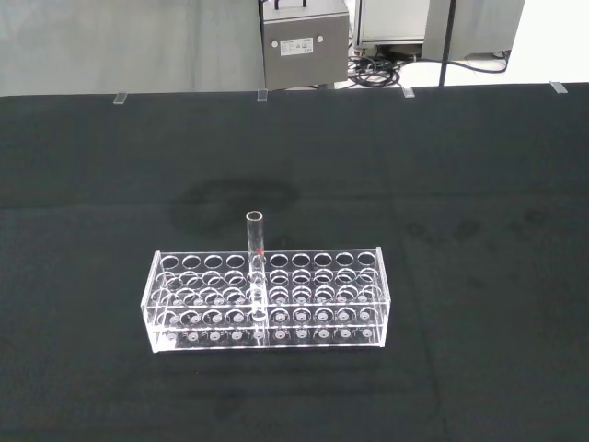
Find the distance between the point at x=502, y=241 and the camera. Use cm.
74 centimetres
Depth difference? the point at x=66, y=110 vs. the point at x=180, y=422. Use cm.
45 centimetres
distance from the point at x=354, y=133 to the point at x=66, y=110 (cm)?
51 centimetres
